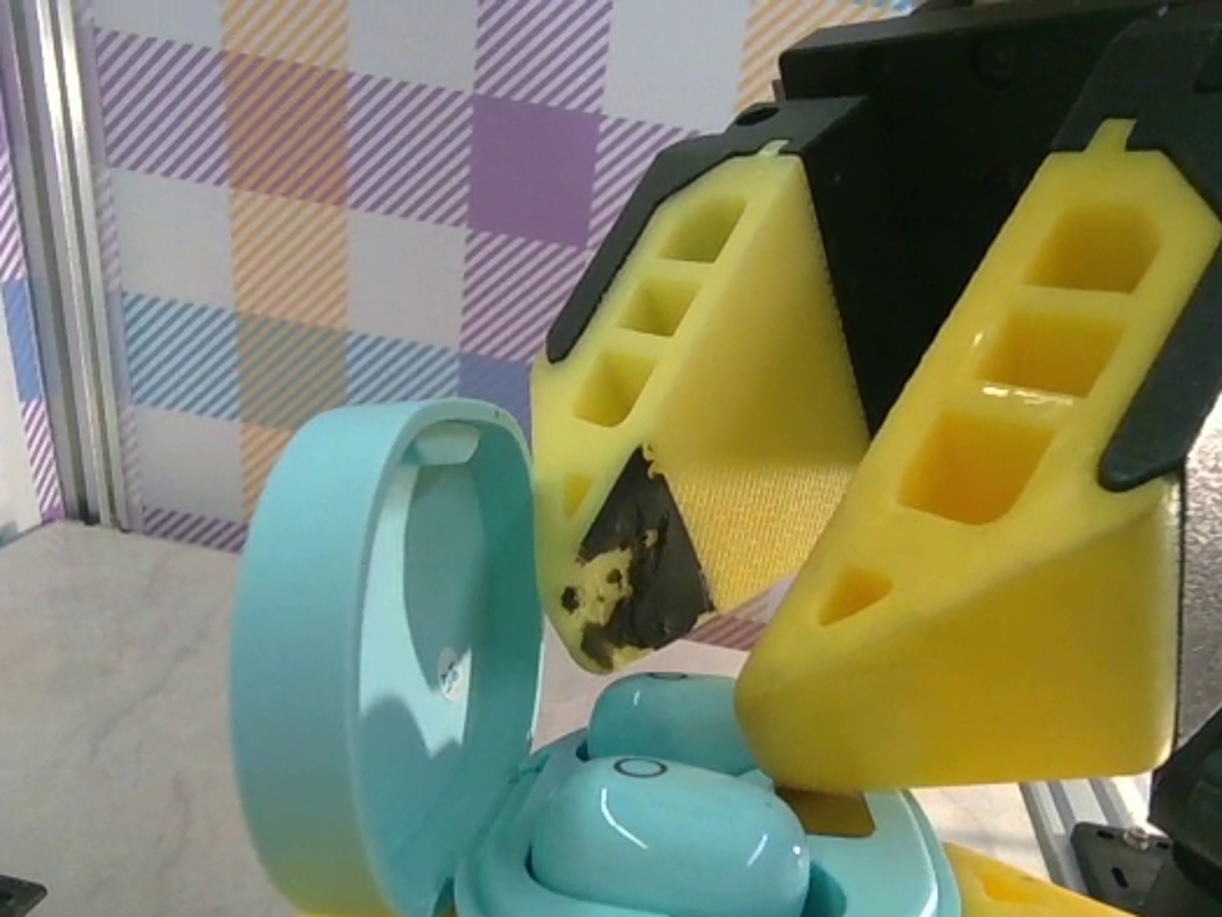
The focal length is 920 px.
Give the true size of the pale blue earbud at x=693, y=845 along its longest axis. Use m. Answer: 0.020 metres.
